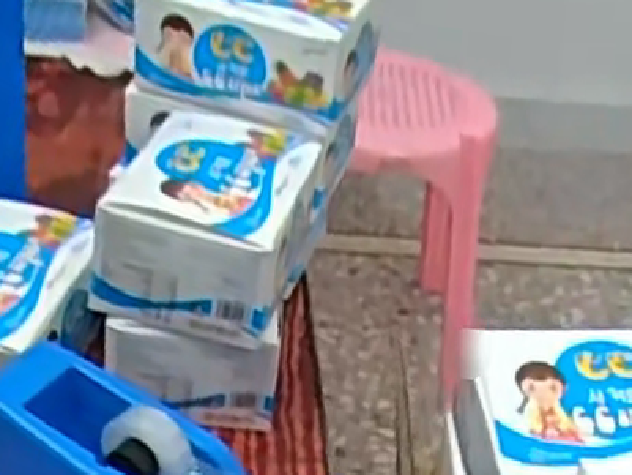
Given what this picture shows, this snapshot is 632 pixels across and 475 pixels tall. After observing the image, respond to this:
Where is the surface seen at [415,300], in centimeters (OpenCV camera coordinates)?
(18.3, 11.6, 212.3)

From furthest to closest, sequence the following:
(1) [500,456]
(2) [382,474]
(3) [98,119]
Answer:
(2) [382,474], (3) [98,119], (1) [500,456]

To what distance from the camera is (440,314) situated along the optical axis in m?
2.070

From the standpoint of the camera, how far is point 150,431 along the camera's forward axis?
1.910 feet

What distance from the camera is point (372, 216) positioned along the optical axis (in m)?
2.368

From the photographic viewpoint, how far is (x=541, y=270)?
2276 millimetres

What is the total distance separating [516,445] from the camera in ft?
1.934

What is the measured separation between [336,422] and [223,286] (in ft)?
3.757

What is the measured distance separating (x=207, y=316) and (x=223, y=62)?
0.635 ft

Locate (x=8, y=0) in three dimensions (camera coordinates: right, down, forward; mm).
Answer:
(-204, -157, 763)

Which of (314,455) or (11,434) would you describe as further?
(314,455)

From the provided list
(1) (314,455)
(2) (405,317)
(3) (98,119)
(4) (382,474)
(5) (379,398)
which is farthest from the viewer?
(2) (405,317)

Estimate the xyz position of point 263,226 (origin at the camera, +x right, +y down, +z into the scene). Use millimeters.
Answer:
(-30, -6, 660)

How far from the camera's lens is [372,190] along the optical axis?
7.647 feet

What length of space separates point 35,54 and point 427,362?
95.9 cm

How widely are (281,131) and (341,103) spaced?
4.5cm

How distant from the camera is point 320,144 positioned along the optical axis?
0.787 meters

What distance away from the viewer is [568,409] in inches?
24.08

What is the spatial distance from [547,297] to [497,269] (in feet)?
0.531

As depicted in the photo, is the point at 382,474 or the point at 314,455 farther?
the point at 382,474

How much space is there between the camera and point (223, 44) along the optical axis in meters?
0.774

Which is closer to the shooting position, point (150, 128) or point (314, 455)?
point (314, 455)

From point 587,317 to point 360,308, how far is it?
17.19 inches
